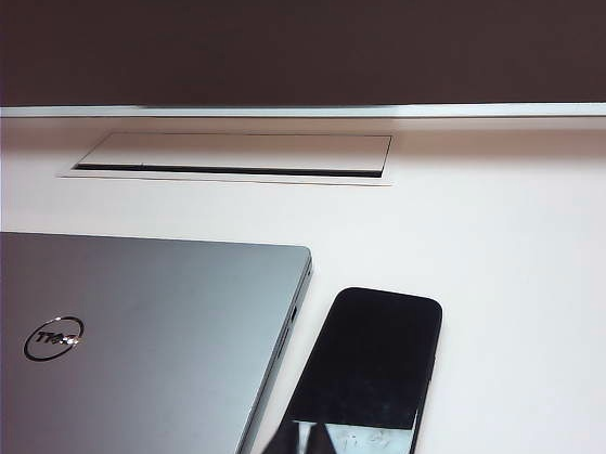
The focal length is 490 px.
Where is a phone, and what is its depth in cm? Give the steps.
Position in the image: (362, 385)
Edge pixels: (299, 382), (422, 409)
Size in the image = √((422 - 299)² + (409 - 382)²) = 126 px
Actual size ≈ 8.0 cm
Depth = focal length · actual size / size in the image = 490 · 8.0 / 126 = 31.1 cm
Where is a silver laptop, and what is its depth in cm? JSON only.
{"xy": [143, 344], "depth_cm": 34.3}
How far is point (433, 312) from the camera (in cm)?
35.7
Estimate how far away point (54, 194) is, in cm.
55.1
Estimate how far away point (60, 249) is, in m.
0.434
